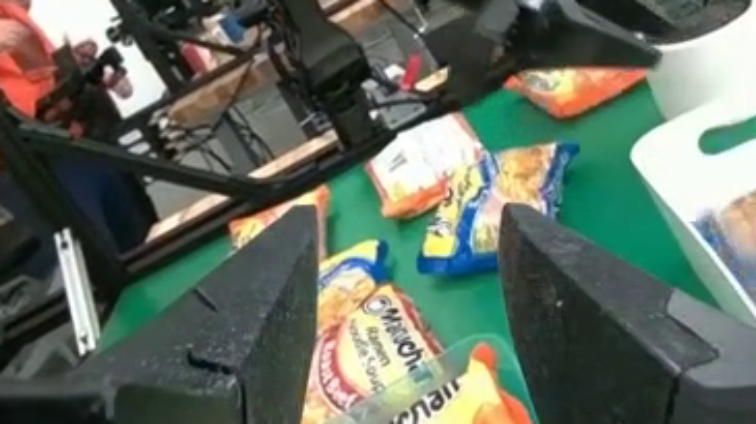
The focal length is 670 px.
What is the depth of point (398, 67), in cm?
89.0
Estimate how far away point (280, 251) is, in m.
0.09
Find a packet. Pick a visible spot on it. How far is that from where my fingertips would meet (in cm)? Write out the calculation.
Where the fingertips would meet: at (424, 237), depth ≈ 10.9 cm
Packet: at (514, 174), depth ≈ 52.5 cm
Forward = object depth − fingertip depth = 52.5 − 10.9 = 41.6 cm
Right of the fingertips ≈ 11.1 cm
Down from the fingertips ≈ 2.1 cm
Straight-line distance = √(forward² + right² + down²) = √(41.6² + 11.1² + 2.1²) = 43.1 cm
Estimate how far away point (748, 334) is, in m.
0.06
